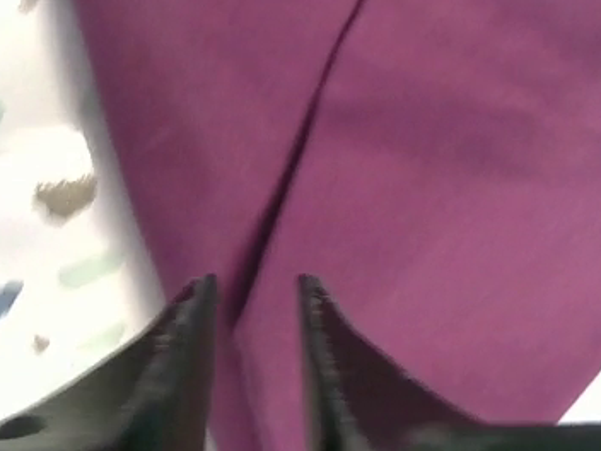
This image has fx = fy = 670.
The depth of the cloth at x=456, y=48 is 0.233 m.
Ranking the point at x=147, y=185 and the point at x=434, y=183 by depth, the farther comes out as the point at x=434, y=183.
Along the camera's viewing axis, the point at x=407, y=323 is 0.255 m out.
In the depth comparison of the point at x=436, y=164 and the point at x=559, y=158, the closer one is the point at x=436, y=164.
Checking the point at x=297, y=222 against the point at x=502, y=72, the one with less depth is the point at x=297, y=222.
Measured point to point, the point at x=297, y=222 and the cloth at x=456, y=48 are 0.087 m apart.
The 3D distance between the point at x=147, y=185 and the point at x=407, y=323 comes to 0.118 m.
